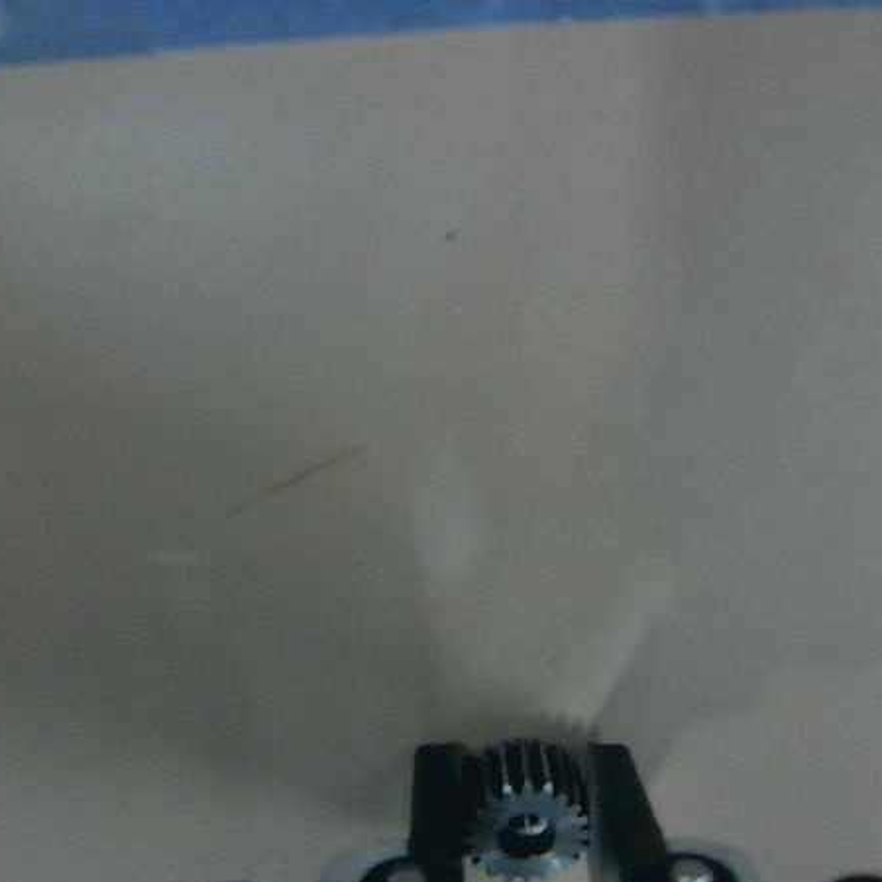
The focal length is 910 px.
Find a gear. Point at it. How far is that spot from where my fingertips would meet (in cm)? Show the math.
Where the fingertips would meet: pixel (521, 801), depth ≈ 16.0 cm
Gear: pixel (535, 771), depth ≈ 14.7 cm
Forward = object depth - fingertip depth = 14.7 - 16.0 = -1.3 cm
Right of the fingertips ≈ 0.1 cm
Down from the fingertips ≈ -1.0 cm
Total distance = √(forward² + right² + down²) = √((-1.3)² + 0.1² + (-1.0)²) = 1.6 cm
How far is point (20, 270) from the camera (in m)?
0.119
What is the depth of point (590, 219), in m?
0.121
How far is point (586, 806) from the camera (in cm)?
14.3
